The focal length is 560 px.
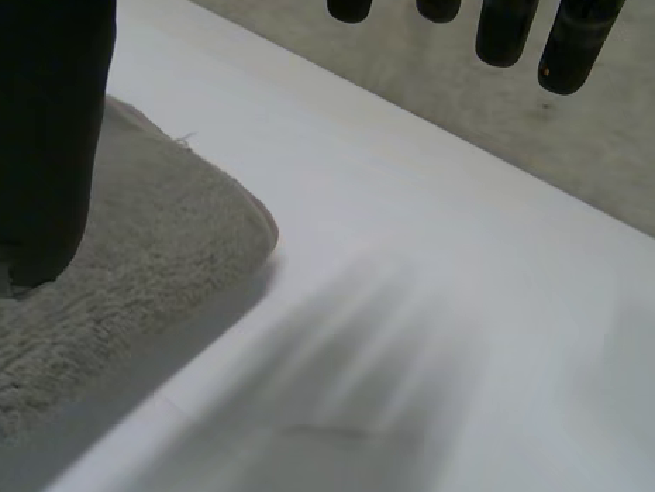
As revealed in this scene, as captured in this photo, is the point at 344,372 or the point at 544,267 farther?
the point at 544,267

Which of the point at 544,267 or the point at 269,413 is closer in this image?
the point at 269,413

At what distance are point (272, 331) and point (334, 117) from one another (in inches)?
13.71

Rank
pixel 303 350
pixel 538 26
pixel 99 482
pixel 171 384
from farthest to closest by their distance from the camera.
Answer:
pixel 538 26 > pixel 303 350 > pixel 171 384 > pixel 99 482

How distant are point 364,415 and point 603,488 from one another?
0.399 ft

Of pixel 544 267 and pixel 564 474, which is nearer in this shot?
pixel 564 474

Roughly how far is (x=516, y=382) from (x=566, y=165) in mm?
405

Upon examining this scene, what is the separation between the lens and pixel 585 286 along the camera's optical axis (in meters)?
0.445

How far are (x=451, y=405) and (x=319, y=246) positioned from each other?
0.131m

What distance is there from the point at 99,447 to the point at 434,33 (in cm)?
60.0

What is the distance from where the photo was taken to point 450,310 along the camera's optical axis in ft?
1.147

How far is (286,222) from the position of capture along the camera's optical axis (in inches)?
14.58

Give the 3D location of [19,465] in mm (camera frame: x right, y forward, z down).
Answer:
(-103, 188, 73)

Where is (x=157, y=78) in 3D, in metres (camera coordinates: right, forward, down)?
(-0.155, 0.499, -0.153)

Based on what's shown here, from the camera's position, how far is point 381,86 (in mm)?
714

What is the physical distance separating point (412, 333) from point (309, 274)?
0.069 m

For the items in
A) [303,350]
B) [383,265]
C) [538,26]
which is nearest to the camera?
[303,350]

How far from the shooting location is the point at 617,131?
60.0 cm

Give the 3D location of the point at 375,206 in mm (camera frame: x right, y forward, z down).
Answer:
(38, 435, -31)

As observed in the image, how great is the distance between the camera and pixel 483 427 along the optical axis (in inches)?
10.84

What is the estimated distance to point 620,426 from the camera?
1.024ft

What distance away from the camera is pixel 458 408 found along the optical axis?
0.282m

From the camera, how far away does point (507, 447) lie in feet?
0.886
